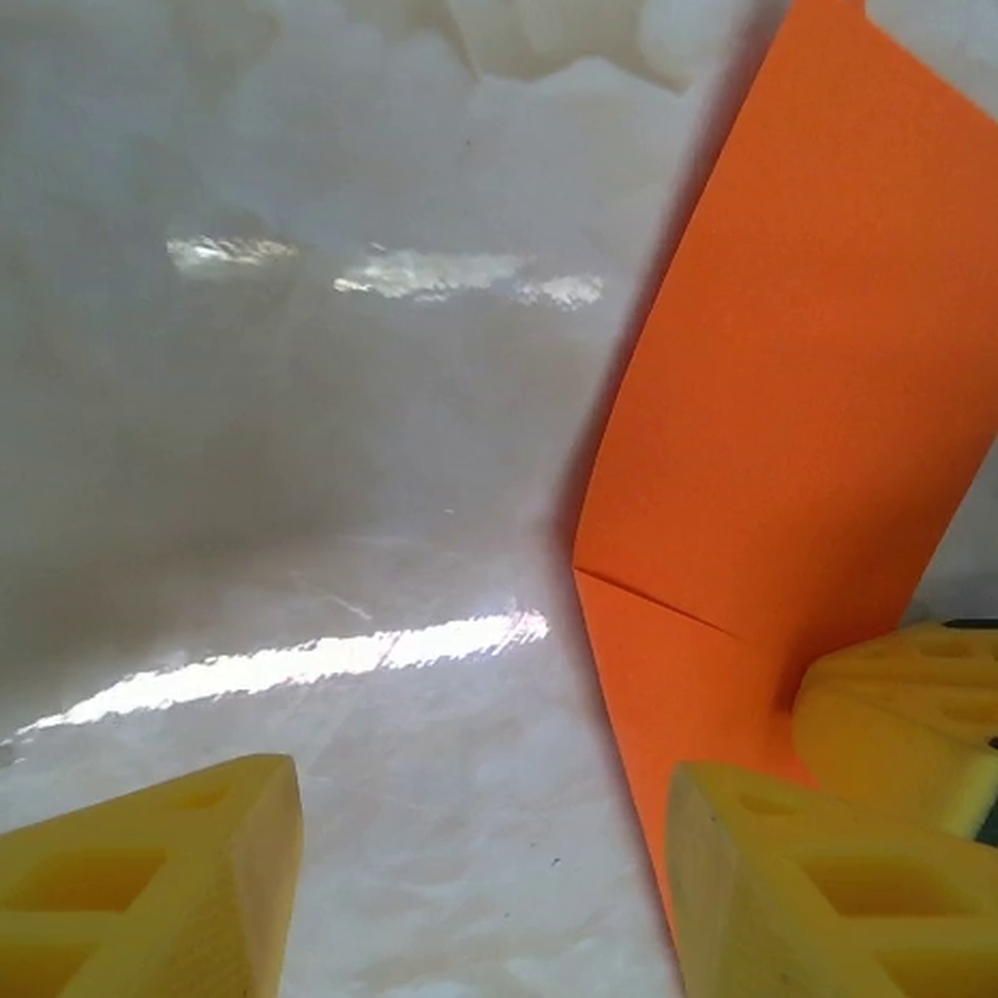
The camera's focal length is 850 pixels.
Only counting the approach direction, the orange paper seen at [881, 258] is forward of the fingertip plane by eight centimetres.
The orange paper seen at [881, 258] is positioned to the gripper's right.
For the arm to point straight at the orange paper seen at [881, 258], its up/down shift in the gripper's own frame is four centimetres up.
